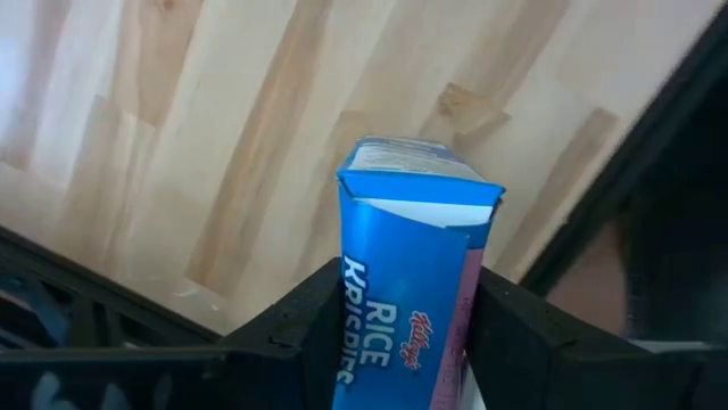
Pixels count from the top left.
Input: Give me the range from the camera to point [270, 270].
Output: Around 24.2 centimeters.
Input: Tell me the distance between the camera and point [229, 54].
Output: Around 20.5 centimeters.
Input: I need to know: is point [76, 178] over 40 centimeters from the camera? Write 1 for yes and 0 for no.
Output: 0
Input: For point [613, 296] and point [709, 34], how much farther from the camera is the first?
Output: Around 4.8 centimeters.
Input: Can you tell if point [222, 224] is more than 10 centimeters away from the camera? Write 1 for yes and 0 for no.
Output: 1
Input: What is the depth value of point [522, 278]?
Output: Around 23.5 centimeters.
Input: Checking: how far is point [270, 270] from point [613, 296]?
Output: Around 22.5 centimeters.
